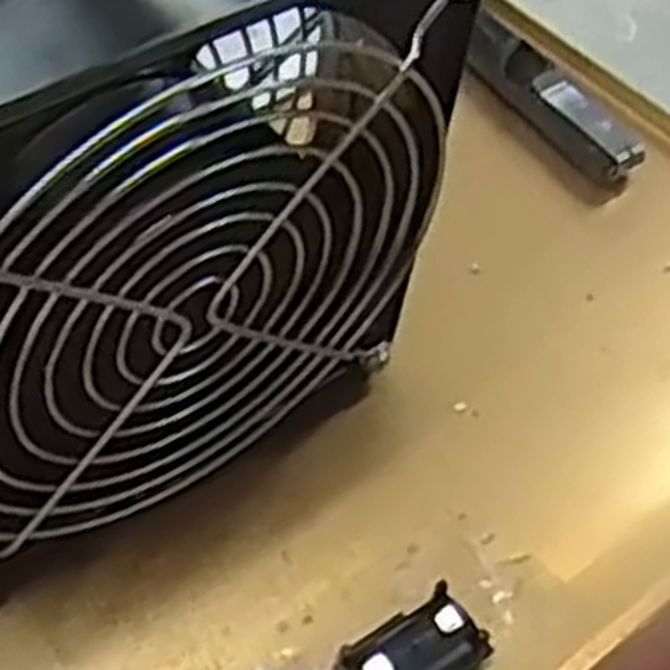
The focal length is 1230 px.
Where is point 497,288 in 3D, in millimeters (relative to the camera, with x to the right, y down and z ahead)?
(41, -12, 313)

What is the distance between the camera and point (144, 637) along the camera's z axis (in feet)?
0.807

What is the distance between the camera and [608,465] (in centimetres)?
27.9

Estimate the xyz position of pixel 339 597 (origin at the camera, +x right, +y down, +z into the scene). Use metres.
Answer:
(0.001, 0.054, 0.256)

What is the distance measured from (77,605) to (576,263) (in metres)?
0.155

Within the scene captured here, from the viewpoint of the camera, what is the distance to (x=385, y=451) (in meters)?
0.281

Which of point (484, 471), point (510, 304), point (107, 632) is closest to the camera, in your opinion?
point (107, 632)

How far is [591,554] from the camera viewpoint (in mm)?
264

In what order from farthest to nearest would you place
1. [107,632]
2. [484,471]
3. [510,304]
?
[510,304] → [484,471] → [107,632]

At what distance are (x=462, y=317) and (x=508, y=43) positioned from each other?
0.094 metres

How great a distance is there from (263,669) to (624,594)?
0.250 ft

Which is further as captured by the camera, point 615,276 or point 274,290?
point 615,276

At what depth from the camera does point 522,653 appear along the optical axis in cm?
25.1

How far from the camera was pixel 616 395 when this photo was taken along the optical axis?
0.292 m

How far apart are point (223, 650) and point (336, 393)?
0.069 meters

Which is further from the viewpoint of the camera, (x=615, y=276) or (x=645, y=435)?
(x=615, y=276)

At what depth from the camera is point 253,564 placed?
10.19 inches

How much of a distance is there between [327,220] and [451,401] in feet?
0.192

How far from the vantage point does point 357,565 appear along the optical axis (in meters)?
0.261

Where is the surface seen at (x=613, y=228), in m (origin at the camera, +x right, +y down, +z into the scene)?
(0.074, -0.028, 0.332)

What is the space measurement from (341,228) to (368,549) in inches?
2.70

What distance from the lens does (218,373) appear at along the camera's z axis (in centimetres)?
24.0

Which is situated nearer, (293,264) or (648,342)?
(293,264)
